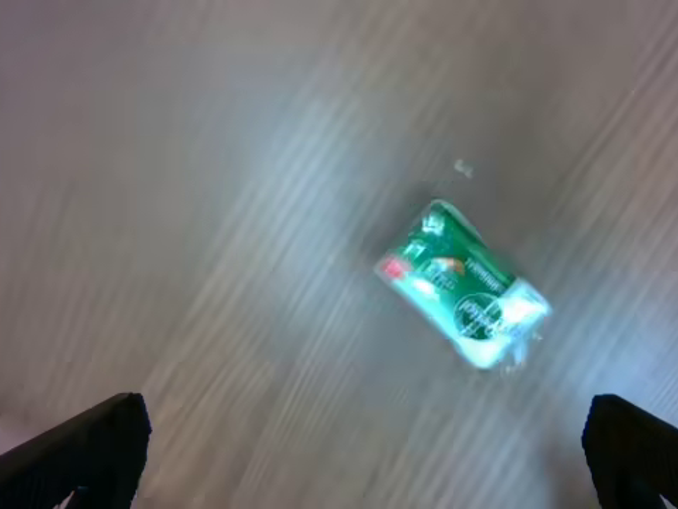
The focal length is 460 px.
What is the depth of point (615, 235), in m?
0.278
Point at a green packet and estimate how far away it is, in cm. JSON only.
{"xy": [480, 303], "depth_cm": 25.9}
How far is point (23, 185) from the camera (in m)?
0.305
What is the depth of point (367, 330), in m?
0.298
